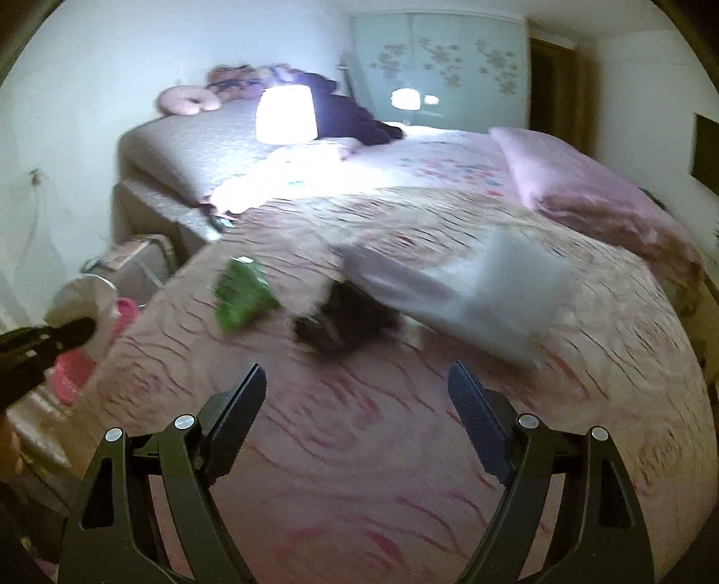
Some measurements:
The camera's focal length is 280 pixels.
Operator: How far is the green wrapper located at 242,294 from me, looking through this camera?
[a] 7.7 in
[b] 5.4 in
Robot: [a] 7.7 in
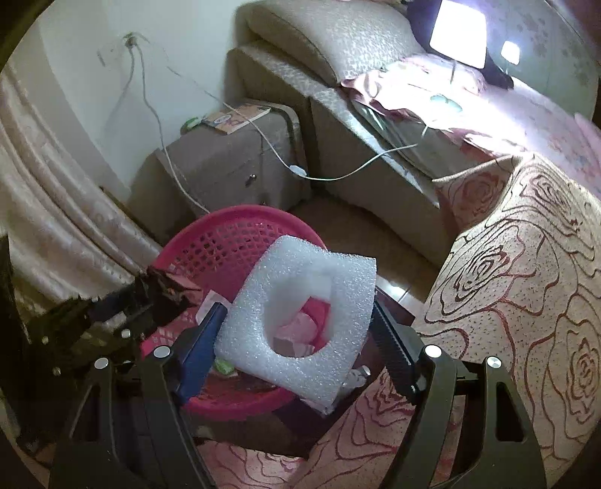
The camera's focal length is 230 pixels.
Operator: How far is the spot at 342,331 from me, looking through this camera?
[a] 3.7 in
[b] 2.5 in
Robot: [a] 3.7 in
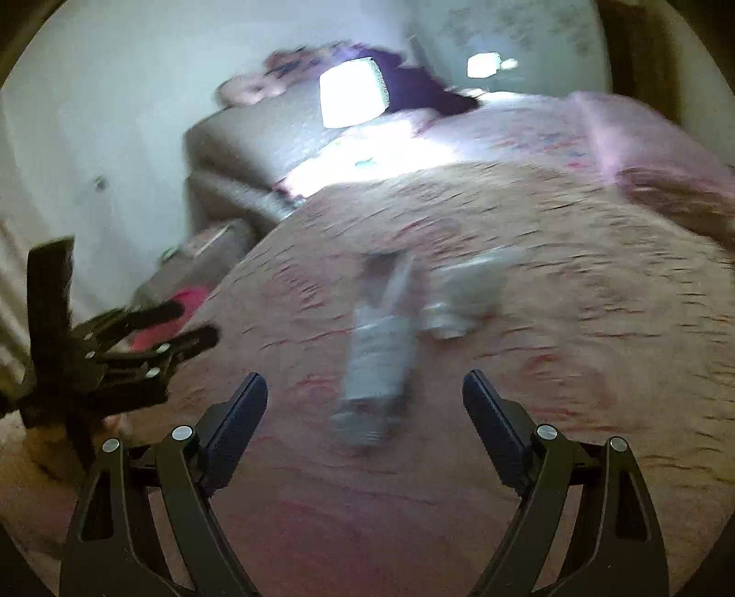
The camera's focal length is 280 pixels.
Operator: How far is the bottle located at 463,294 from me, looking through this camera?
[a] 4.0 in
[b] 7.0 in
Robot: [b] 7.0 in
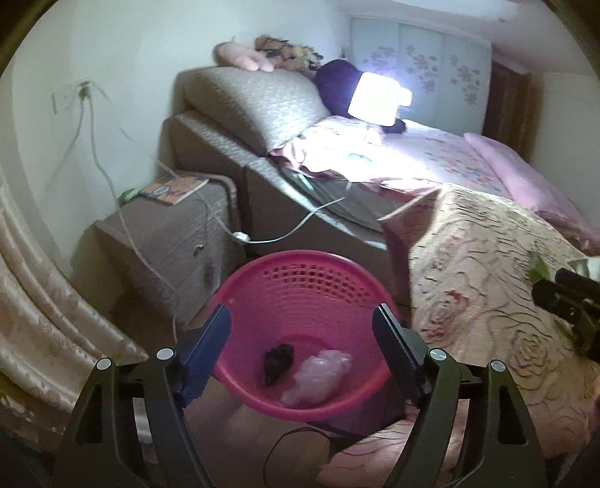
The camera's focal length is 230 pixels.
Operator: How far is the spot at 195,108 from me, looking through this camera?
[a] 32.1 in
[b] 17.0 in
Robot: [a] 32.1 in
